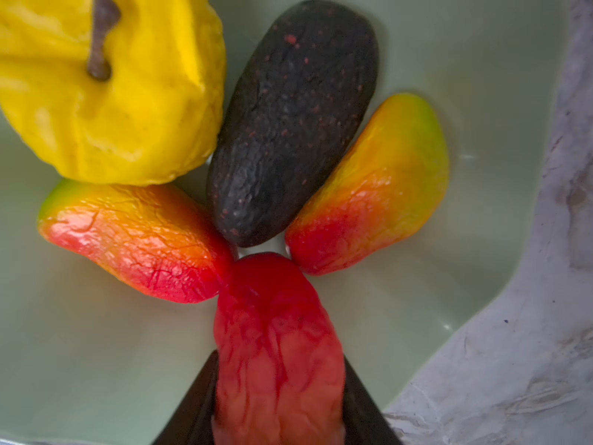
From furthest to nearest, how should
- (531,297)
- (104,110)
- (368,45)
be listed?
(531,297)
(368,45)
(104,110)

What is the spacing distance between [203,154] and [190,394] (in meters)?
0.064

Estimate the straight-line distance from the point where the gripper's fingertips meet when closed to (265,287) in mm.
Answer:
28

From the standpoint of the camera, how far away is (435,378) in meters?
0.211

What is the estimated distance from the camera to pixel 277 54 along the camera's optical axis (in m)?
0.077

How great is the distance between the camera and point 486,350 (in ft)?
0.695

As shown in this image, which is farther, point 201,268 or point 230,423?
point 201,268

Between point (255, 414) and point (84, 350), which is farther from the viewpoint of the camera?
point (84, 350)

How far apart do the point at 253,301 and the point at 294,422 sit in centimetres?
3.3

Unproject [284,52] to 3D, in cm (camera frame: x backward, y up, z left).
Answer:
(-7.6, 4.9, 0.4)

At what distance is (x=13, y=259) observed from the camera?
8.5cm

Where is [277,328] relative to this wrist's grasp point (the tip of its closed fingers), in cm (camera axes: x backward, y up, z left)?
(1.9, 1.9, -0.3)

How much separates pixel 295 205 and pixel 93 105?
0.068 m

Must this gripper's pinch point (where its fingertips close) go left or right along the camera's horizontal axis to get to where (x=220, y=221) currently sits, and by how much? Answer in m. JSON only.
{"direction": "left", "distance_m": 0.021}

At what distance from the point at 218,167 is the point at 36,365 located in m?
0.094

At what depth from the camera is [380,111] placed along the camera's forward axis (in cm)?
10.1

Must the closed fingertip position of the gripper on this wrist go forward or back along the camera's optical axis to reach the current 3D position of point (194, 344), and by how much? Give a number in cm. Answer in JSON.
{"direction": "forward", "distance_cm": 2.4}

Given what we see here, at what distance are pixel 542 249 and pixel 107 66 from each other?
0.257m

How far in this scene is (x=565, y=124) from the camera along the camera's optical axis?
15.6cm

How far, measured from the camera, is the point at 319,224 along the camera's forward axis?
0.104 m

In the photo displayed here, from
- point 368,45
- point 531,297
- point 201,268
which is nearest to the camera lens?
point 368,45

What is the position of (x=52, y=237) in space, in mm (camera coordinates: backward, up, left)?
(-85, -5, 90)

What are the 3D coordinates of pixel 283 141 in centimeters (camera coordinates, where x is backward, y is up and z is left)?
(-8.2, 2.5, 0.5)

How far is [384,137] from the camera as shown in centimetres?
9.7

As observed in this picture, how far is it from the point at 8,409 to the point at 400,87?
181 millimetres

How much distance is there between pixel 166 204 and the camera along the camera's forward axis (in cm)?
9.4

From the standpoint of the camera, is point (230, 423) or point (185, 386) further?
point (185, 386)
